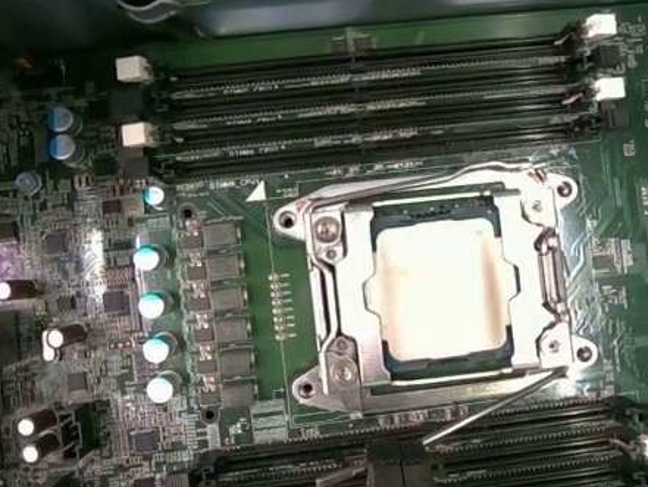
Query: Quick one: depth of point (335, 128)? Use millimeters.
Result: 191
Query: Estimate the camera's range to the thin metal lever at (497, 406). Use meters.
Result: 0.190
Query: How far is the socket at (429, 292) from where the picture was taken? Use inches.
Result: 7.3
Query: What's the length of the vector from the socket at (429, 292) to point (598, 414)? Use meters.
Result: 0.070
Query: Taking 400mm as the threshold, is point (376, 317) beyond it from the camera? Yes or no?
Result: no
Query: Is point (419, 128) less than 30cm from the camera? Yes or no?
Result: yes
